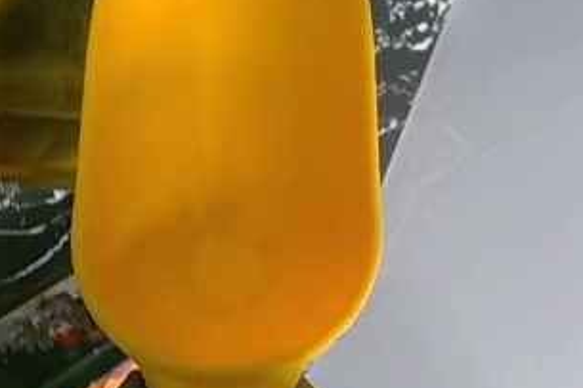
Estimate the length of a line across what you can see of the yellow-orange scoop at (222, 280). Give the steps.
True span: about 4.4 cm
Opposite edges: (81, 280), (373, 280)
Span in the image = 373 - 81 = 292 px
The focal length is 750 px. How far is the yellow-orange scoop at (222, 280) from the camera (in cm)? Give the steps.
Depth = focal length * true span / span in the image = 750 * 4.4 / 292 = 11.3 cm
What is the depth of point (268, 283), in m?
0.11
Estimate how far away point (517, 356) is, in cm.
59.2
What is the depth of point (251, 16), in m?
0.12
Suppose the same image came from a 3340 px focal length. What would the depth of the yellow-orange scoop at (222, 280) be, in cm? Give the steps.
Depth = focal length * true span / span in the image = 3340 * 4.4 / 292 = 50.3 cm
